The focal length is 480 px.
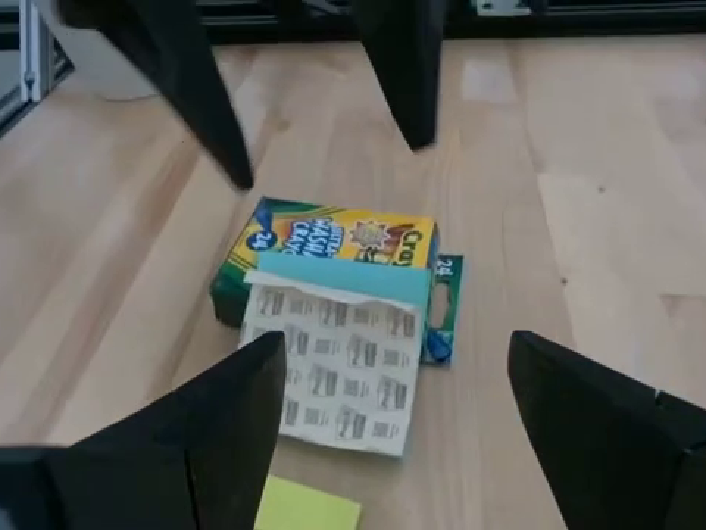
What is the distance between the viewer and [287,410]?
194 millimetres

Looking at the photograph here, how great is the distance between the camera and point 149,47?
5.21 inches

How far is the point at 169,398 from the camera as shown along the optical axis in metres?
0.07

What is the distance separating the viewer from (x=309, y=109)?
379 mm

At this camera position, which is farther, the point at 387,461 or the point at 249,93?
the point at 249,93

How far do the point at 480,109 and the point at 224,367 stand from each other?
332 millimetres

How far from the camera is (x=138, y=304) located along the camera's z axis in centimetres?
25.5

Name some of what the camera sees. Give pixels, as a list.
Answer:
- box (325,251)

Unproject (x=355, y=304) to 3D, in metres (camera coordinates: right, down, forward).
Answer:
(0.001, 0.016, 0.191)

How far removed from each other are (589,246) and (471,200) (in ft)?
0.23

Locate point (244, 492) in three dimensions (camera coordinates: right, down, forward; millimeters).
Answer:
(-18, 38, 79)

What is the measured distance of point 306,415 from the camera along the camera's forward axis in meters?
0.19

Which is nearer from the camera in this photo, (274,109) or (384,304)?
(384,304)

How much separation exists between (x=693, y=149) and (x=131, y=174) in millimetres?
382

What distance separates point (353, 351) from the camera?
7.61 inches

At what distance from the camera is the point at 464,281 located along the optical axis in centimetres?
25.0

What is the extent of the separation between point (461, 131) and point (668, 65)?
0.652ft
